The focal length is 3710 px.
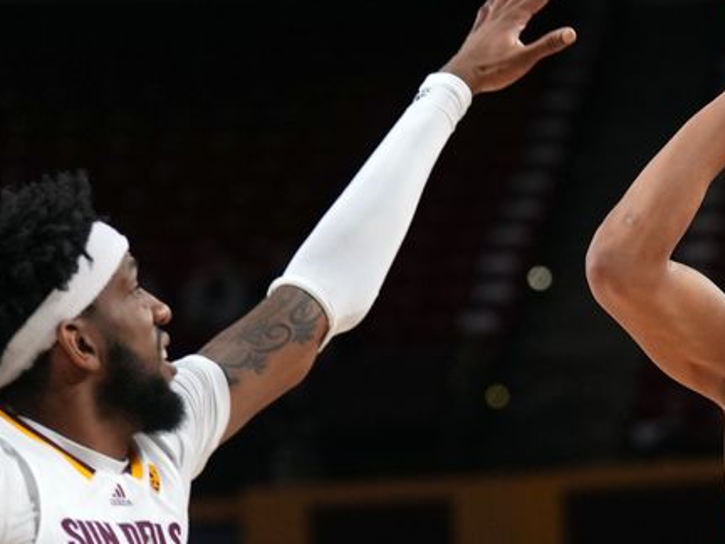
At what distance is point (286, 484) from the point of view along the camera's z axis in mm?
21757

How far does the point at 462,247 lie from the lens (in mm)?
26682

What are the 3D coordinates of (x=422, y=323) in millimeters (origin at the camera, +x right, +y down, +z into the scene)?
(396, 341, 24697)

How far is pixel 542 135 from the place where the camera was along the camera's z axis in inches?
1172

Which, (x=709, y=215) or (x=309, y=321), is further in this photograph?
(x=709, y=215)

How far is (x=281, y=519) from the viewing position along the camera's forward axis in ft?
71.4

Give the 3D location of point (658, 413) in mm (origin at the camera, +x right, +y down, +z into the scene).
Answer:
(1770, 848, 22148)

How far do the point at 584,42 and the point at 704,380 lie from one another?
2439 cm

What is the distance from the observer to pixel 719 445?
67.8 ft

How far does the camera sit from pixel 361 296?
718 centimetres

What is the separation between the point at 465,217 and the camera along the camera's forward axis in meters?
27.5

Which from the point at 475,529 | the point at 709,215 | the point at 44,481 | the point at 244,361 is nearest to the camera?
the point at 44,481

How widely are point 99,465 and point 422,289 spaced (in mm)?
19803

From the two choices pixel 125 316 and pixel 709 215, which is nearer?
pixel 125 316

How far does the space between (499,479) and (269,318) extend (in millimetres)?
14469

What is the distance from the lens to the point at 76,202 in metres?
5.93

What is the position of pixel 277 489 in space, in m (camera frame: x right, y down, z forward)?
(-0.50, 1.27, 21.73)

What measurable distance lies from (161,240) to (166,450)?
20943 mm

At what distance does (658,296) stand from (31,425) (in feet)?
4.96

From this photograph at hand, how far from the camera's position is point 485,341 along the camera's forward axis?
74.5 ft

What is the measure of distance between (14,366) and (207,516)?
651 inches

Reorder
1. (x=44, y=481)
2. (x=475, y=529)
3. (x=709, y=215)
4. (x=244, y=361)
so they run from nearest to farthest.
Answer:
(x=44, y=481) → (x=244, y=361) → (x=475, y=529) → (x=709, y=215)

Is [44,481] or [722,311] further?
[722,311]
